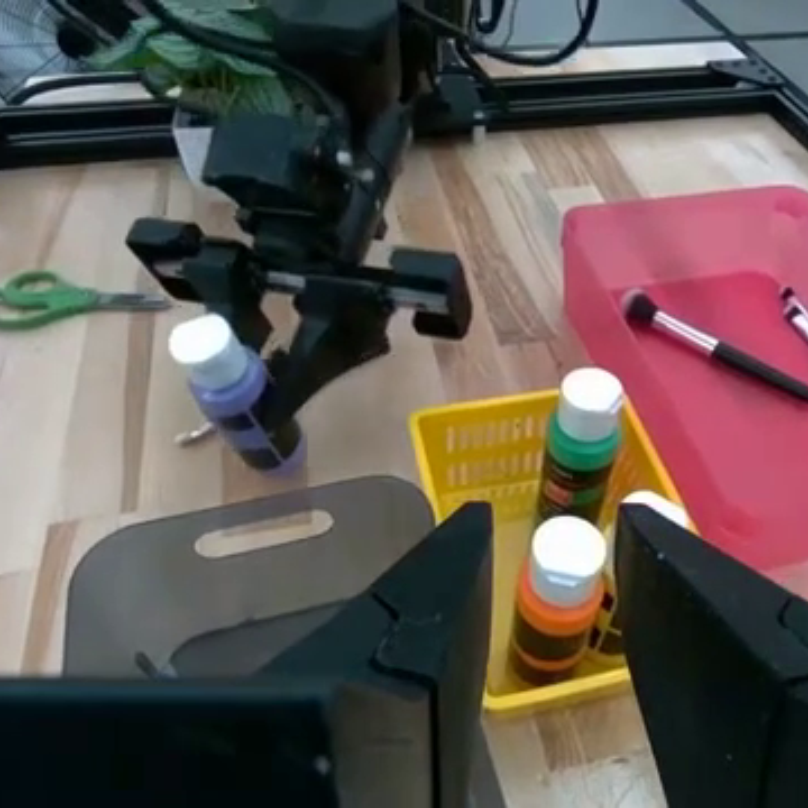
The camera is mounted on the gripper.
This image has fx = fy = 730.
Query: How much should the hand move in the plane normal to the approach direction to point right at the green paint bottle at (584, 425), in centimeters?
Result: Move 3.1 cm right and 6.5 cm down.
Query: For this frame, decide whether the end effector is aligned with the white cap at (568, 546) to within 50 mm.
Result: nope
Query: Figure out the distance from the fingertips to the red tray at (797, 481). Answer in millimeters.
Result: Distance is 356 mm.
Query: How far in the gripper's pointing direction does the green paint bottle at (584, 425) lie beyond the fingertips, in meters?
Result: That'd be 0.200 m.
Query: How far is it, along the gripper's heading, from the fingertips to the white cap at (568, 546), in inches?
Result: 5.3 in forward.
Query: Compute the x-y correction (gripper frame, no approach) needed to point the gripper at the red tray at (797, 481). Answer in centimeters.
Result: It's 16.8 cm right and 13.4 cm down in the gripper's frame.
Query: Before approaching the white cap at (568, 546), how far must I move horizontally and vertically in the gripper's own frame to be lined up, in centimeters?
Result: Go 1.8 cm right and 8.5 cm down.
